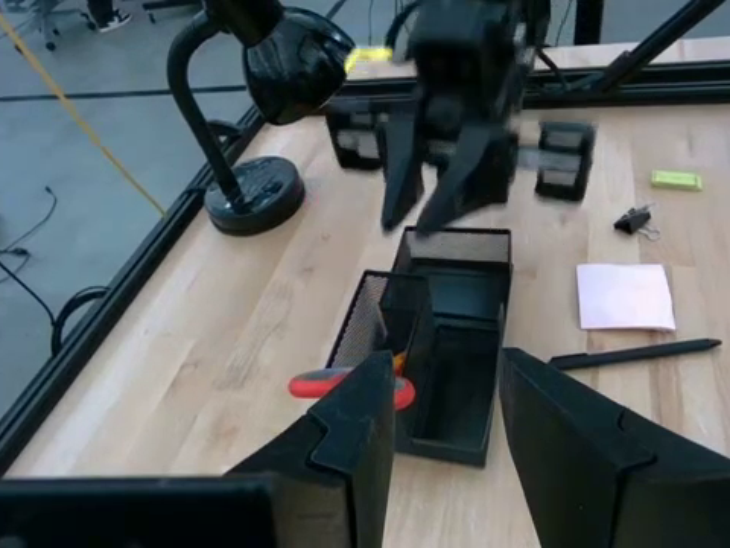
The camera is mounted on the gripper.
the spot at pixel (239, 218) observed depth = 0.60 m.
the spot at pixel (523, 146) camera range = 0.31 m.
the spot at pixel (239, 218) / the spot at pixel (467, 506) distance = 0.41 m.
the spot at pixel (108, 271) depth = 2.09 m.
